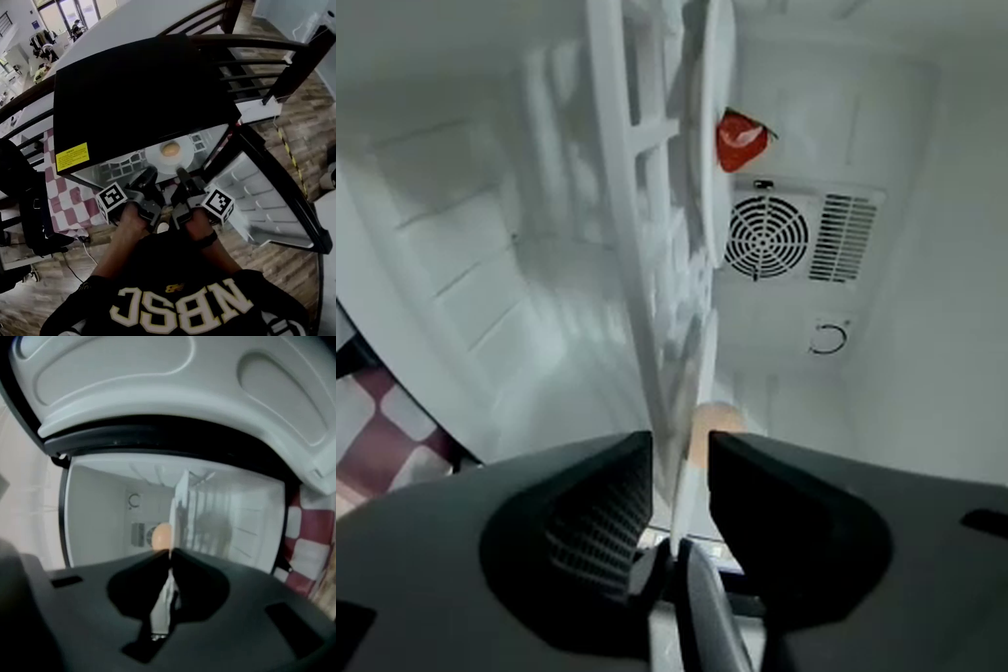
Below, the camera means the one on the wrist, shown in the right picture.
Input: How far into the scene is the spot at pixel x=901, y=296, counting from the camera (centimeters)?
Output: 22 cm
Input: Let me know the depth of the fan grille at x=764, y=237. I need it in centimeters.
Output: 24 cm
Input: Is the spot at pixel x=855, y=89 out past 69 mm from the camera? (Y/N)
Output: Y
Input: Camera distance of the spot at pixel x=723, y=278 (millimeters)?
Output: 287 mm
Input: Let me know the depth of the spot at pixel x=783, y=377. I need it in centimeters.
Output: 34 cm
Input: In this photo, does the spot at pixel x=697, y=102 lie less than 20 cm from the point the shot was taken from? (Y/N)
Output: Y
